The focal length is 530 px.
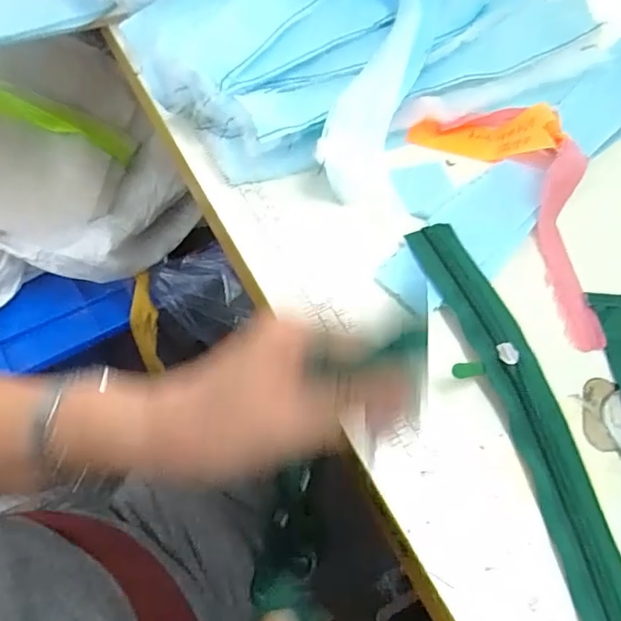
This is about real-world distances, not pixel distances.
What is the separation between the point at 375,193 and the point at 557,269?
126 mm

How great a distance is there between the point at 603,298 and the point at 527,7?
0.853 feet

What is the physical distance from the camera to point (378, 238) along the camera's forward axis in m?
0.343

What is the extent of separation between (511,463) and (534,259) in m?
0.133

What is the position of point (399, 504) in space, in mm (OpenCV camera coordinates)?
(43, 94, 259)

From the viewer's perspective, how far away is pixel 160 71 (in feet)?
1.214

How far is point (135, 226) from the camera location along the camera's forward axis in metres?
0.582

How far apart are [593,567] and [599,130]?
0.301m

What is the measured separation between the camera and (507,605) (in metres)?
0.238

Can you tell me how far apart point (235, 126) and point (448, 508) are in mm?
269

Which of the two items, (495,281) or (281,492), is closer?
(495,281)

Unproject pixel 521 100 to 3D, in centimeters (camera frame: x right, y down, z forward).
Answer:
(15.9, -15.8, 40.3)

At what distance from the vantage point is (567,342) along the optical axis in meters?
0.308

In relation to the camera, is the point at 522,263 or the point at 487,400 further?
the point at 522,263

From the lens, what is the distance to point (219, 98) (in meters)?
0.355

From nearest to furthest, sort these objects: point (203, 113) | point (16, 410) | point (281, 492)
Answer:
point (16, 410) → point (203, 113) → point (281, 492)

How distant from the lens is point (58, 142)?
586mm

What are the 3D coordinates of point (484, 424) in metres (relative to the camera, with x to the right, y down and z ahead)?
(0.091, 0.060, 0.281)

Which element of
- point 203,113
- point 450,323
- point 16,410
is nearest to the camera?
point 16,410

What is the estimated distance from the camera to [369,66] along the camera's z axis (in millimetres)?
392

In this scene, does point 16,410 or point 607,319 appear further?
point 607,319

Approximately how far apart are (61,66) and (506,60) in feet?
1.607

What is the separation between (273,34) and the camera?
0.383 meters
